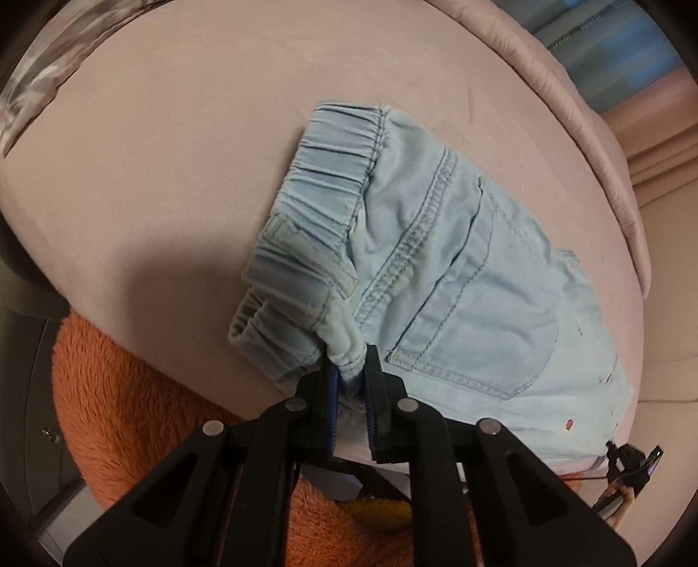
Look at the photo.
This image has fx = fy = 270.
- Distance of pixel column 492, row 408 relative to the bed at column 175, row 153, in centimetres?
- About 26.7 centimetres.
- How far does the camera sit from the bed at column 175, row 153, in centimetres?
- Estimated at 11.7 centimetres.
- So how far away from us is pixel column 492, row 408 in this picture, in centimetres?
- 15.9 centimetres or so.
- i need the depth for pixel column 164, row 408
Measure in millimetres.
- 102 millimetres from the camera.
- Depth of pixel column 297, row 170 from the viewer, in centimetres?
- I'd say 12.2 centimetres.
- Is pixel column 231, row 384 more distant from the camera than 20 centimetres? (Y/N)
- N.
